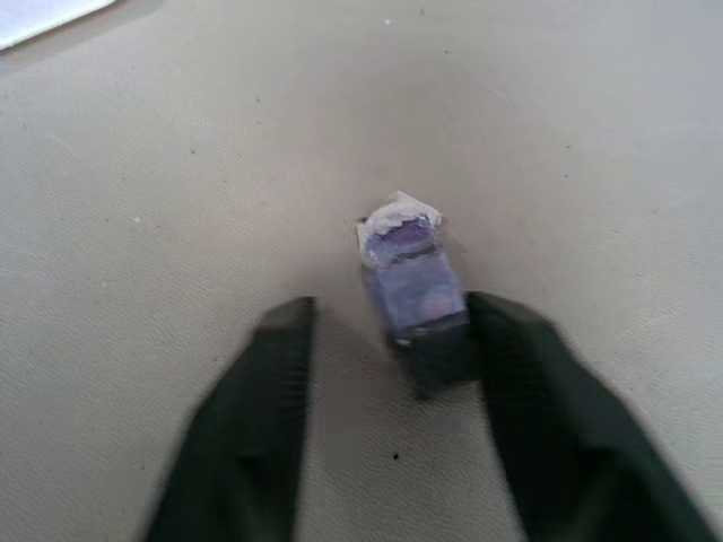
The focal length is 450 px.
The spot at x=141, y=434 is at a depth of 8.9 cm.
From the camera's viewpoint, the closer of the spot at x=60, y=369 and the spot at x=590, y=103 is the spot at x=60, y=369.
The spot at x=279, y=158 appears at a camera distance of 11.4 cm.
